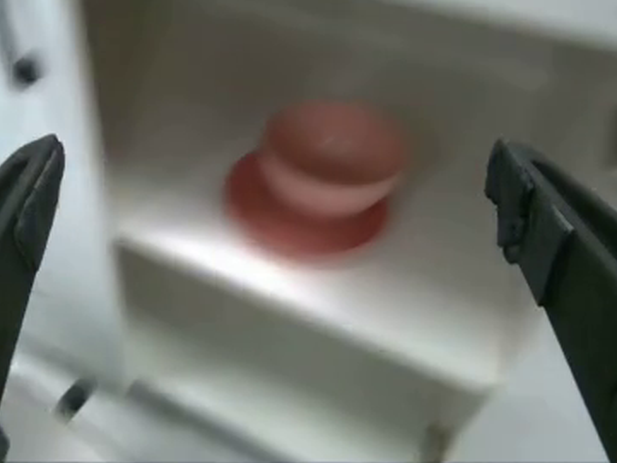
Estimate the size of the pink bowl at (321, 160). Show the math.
Physical size ~ 13.2 cm
Edges: (260, 160), (405, 160)
Apparent size = 405 - 260 = 145 px
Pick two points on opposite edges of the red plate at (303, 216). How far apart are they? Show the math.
Physical size ~ 14.4 cm
Edges: (227, 190), (372, 240)
Apparent size = sqrt((372 - 227)**2 + (240 - 190)**2) = 153 px
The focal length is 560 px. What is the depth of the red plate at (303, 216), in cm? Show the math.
Distance from the camera = focal length * physical size / apparent size = 560 * 14.4 / 153 = 52.7 cm
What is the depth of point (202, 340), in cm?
74.3
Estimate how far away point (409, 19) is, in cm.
73.5
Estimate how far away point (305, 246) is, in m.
0.492
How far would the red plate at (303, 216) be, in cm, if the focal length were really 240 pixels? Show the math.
Distance from the camera = focal length * physical size / apparent size = 240 * 14.4 / 153 = 22.6 cm
